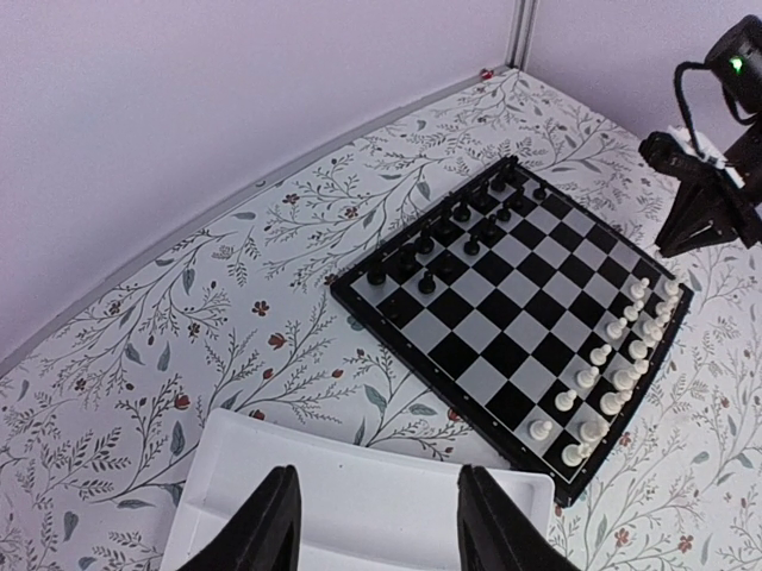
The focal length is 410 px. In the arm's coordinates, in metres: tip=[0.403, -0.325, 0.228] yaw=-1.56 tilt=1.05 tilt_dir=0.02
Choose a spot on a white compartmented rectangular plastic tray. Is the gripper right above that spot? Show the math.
White compartmented rectangular plastic tray: at (379, 510)
Going straight down, the gripper lands at: (381, 513)
Gap right in the picture: about -0.002 m
Gap up in the picture: about 0.002 m
Picture right, in the arm's axes = (cos(yaw), sin(yaw)) = (cos(-1.56), sin(-1.56)) = (0.011, -1.000)
Picture up, in the arm's axes = (-sin(yaw), cos(yaw)) = (1.000, 0.011)
Move = gap right * picture right + gap up * picture up = -0.002 * (0.011, -1.000) + 0.002 * (1.000, 0.011) = (0.002, 0.002) m
New position = tip + move = (0.403, -0.325) + (0.002, 0.002) = (0.405, -0.323) m
Length of the move = sqrt(0.002^2 + 0.002^2) = 0.003 m
Lined up (within 0.02 m)? 0.003 < 0.02, so yes
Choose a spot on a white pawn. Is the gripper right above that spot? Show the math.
White pawn: at (599, 353)
Going straight down, the gripper lands at: (381, 513)
Gap right in the picture: about 0.191 m
Gap up in the picture: about 0.117 m
Picture right, in the arm's axes = (cos(yaw), sin(yaw)) = (cos(-1.56), sin(-1.56)) = (0.011, -1.000)
Picture up, in the arm's axes = (-sin(yaw), cos(yaw)) = (1.000, 0.011)
Move = gap right * picture right + gap up * picture up = 0.191 * (0.011, -1.000) + 0.117 * (1.000, 0.011) = (0.119, -0.190) m
New position = tip + move = (0.403, -0.325) + (0.119, -0.190) = (0.522, -0.515) m
Length of the move = sqrt(0.119^2 + (-0.190)^2) = 0.224 m
Lined up (within 0.02 m)? 0.224 >= 0.02, so no
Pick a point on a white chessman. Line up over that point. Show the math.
White chessman: at (638, 288)
Going straight down, the gripper lands at: (381, 513)
Gap right in the picture: about 0.261 m
Gap up in the picture: about 0.185 m
Picture right, in the arm's axes = (cos(yaw), sin(yaw)) = (cos(-1.56), sin(-1.56)) = (0.011, -1.000)
Picture up, in the arm's axes = (-sin(yaw), cos(yaw)) = (1.000, 0.011)
Move = gap right * picture right + gap up * picture up = 0.261 * (0.011, -1.000) + 0.185 * (1.000, 0.011) = (0.188, -0.259) m
New position = tip + move = (0.403, -0.325) + (0.188, -0.259) = (0.591, -0.584) m
Length of the move = sqrt(0.188^2 + (-0.259)^2) = 0.320 m
Lined up before moving (within 0.02 m)? 0.320 >= 0.02, so no
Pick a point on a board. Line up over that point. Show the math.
Board: at (517, 312)
Going straight down, the gripper lands at: (381, 513)
Gap right in the picture: about 0.122 m
Gap up in the picture: about 0.166 m
Picture right, in the arm's axes = (cos(yaw), sin(yaw)) = (cos(-1.56), sin(-1.56)) = (0.011, -1.000)
Picture up, in the arm's axes = (-sin(yaw), cos(yaw)) = (1.000, 0.011)
Move = gap right * picture right + gap up * picture up = 0.122 * (0.011, -1.000) + 0.166 * (1.000, 0.011) = (0.167, -0.120) m
New position = tip + move = (0.403, -0.325) + (0.167, -0.120) = (0.570, -0.445) m
Length of the move = sqrt(0.167^2 + (-0.120)^2) = 0.206 m
Lined up before moving (within 0.02 m)? 0.206 >= 0.02, so no
